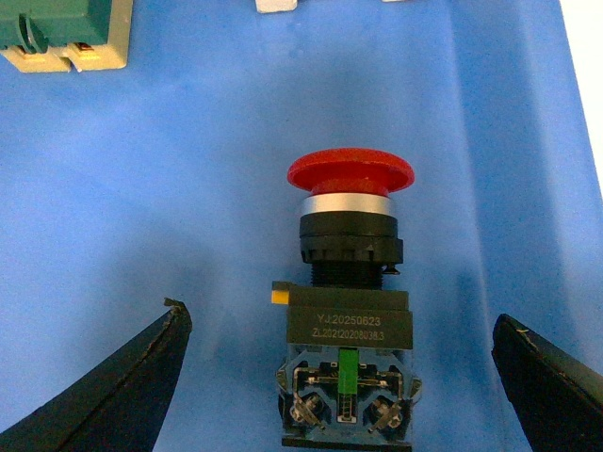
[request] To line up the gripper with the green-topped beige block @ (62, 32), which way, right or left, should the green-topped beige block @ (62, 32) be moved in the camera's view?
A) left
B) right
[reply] B
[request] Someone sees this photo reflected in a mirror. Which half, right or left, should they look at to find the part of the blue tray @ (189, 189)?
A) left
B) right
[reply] B
